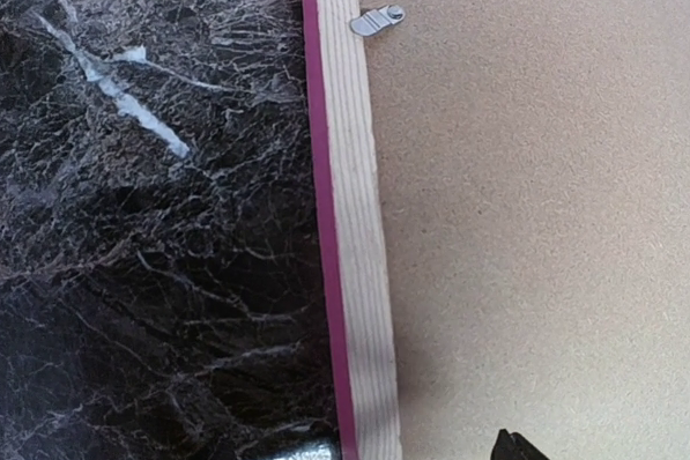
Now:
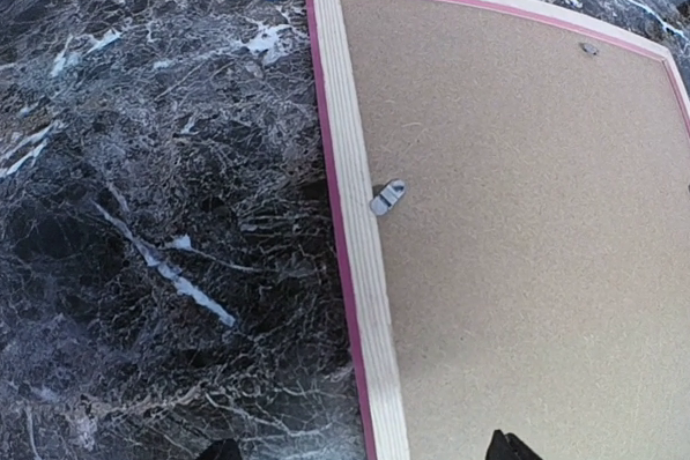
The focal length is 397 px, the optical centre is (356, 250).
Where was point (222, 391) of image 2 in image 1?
[160, 247]
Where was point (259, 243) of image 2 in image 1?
[233, 59]
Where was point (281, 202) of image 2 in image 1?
[266, 19]
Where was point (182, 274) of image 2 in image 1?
[128, 90]
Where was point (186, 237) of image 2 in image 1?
[142, 48]
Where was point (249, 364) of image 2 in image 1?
[200, 210]
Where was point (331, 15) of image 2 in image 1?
out of view
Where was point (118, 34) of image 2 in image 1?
out of view
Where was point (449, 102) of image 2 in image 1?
out of view
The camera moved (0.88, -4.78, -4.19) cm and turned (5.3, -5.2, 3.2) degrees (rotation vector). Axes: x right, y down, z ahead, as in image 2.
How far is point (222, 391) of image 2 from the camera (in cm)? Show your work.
Match in image 1: (160, 247)
Lens distortion: too large to triangulate
Depth ≈ 15.7 cm
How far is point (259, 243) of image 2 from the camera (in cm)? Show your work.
Match in image 1: (233, 59)
Lens distortion: too large to triangulate
Depth ≈ 17.0 cm
